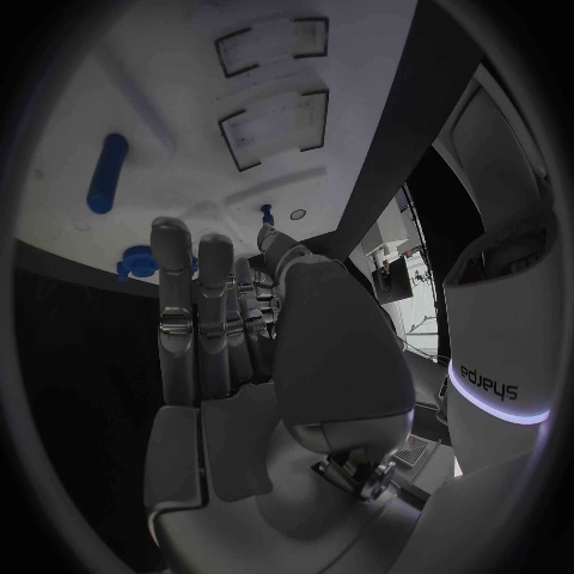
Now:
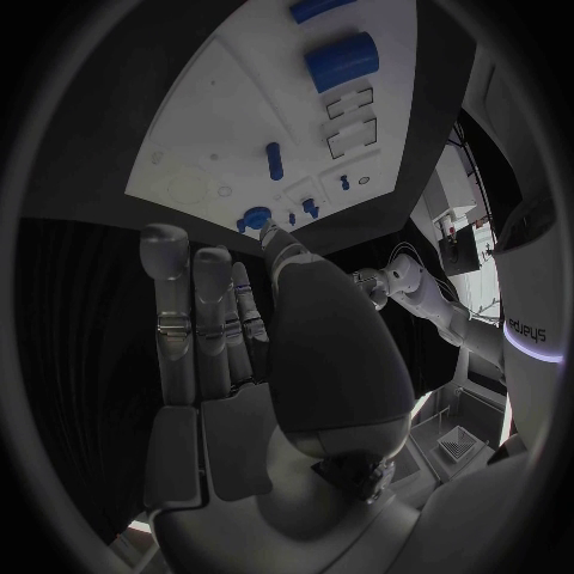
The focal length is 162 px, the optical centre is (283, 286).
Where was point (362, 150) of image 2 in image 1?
[298, 162]
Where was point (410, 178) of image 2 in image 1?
[359, 215]
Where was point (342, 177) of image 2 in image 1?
[264, 207]
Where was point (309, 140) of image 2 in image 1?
[196, 132]
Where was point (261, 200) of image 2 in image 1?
[141, 235]
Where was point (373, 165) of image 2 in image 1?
[313, 192]
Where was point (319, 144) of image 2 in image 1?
[216, 141]
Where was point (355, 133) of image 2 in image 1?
[286, 119]
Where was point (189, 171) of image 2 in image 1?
out of view
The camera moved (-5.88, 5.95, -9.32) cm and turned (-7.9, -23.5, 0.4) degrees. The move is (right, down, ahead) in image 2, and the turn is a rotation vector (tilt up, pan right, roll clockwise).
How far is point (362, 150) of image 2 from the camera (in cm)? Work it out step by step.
In image 1: (298, 162)
Lens distortion: too large to triangulate
Depth ≈ 20.0 cm
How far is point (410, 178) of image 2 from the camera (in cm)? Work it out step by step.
In image 1: (359, 215)
Lens distortion: too large to triangulate
Depth ≈ 26.7 cm
